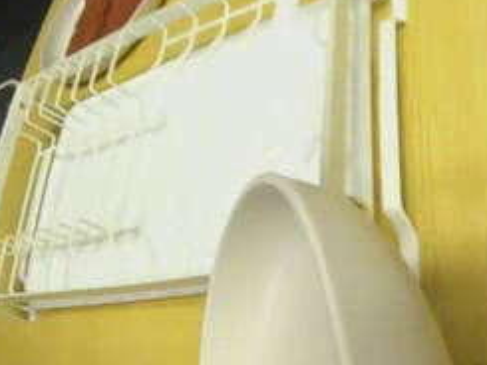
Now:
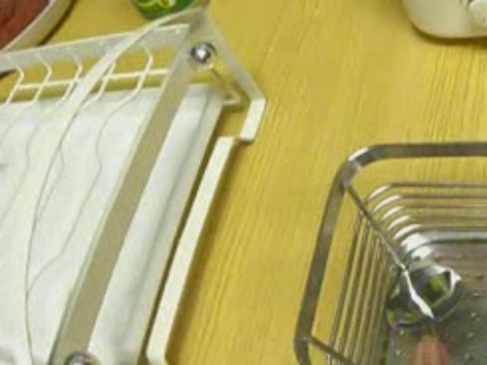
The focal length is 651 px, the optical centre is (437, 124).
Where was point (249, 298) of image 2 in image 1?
[461, 136]
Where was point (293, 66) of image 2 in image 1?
out of view
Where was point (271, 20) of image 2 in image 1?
out of view
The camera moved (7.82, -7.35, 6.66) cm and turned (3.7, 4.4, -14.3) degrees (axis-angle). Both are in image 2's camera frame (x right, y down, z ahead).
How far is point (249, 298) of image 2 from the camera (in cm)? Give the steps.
Same point in image 1: (461, 136)
Lens distortion: too large to triangulate
Depth by eye ≈ 32.4 cm
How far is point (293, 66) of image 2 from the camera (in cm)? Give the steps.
Same point in image 1: out of view, so can't triangulate
Depth by eye ≈ 43.5 cm
